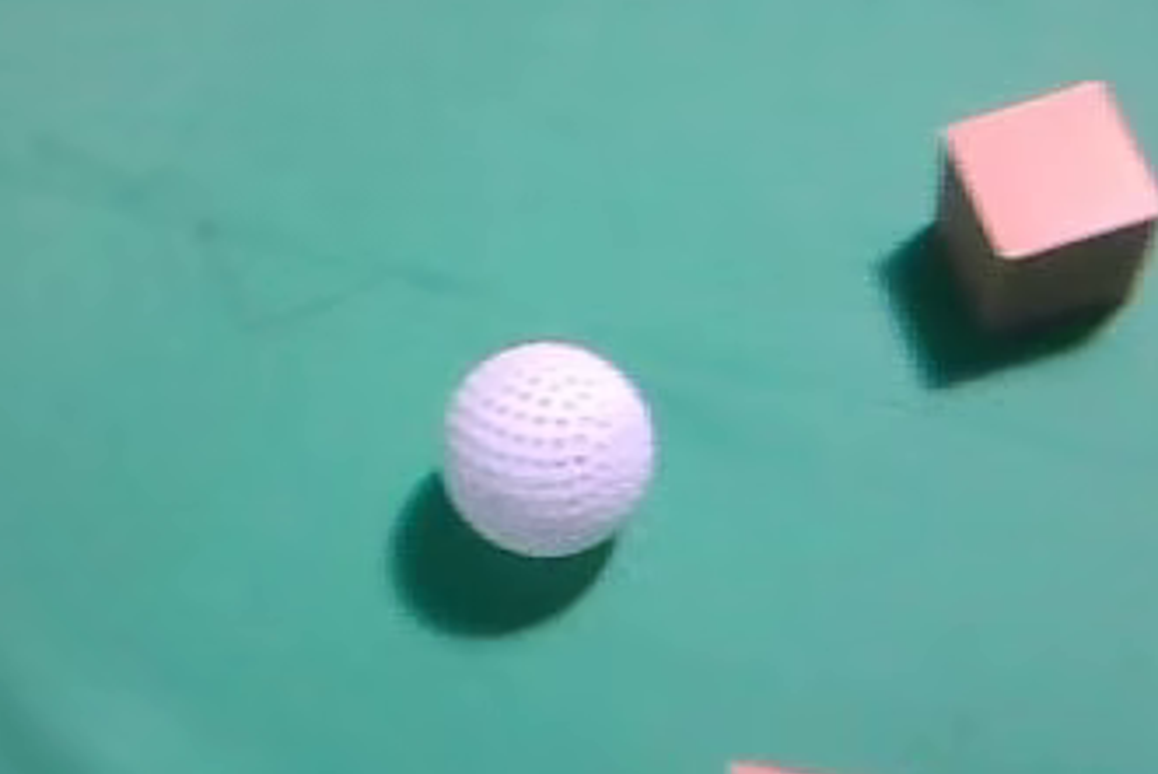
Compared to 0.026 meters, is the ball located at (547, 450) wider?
yep
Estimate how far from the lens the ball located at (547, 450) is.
12.2 inches
